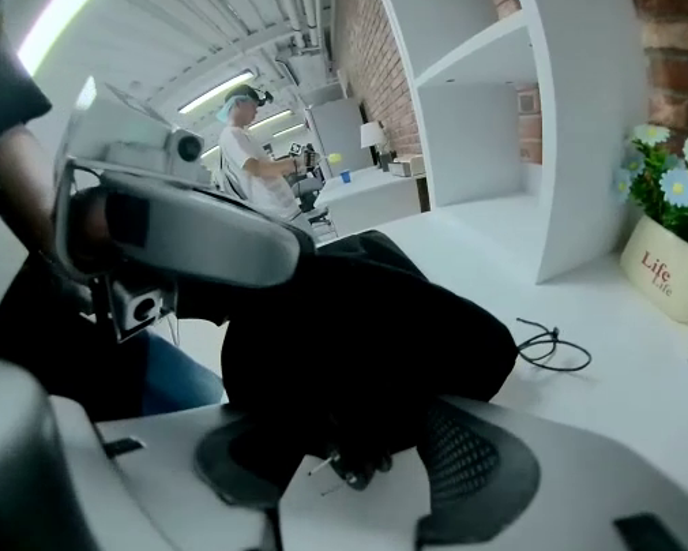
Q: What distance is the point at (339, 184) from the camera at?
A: approximately 131.3 cm
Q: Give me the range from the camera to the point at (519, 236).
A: approximately 23.8 cm
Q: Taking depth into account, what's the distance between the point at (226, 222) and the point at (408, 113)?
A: approximately 134.3 cm
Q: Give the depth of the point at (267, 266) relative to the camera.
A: approximately 7.3 cm
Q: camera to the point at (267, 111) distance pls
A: approximately 286.2 cm
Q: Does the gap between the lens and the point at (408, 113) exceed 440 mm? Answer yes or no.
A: yes
